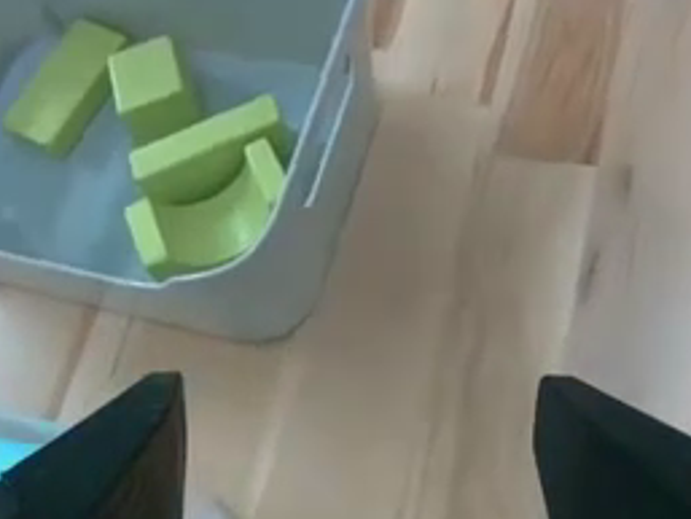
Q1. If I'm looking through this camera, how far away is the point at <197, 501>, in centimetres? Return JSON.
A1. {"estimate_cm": 30.1}

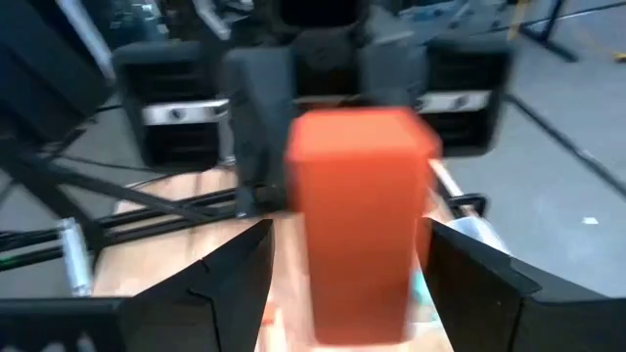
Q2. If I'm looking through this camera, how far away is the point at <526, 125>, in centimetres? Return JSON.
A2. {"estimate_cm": 217.1}

